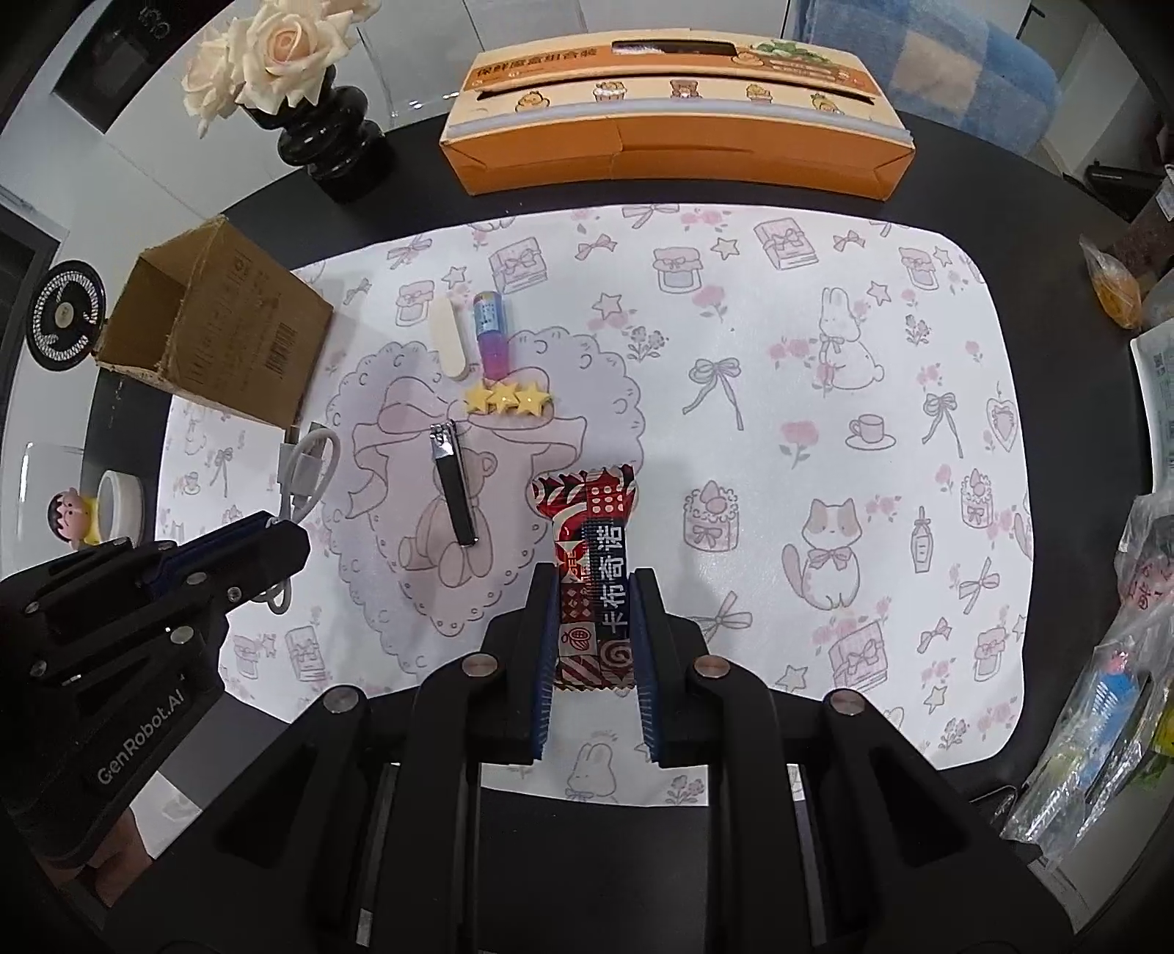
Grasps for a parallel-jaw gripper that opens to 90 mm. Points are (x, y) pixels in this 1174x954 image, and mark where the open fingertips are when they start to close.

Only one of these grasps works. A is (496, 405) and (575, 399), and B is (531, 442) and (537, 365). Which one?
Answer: B

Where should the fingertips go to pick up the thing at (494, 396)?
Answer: [[455, 345], [536, 308]]

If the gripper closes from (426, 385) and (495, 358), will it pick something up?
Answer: No

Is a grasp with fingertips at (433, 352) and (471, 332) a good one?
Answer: Yes

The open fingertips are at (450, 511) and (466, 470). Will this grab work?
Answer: No

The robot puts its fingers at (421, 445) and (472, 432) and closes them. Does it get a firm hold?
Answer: Yes

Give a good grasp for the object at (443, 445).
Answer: [[431, 489], [482, 472]]

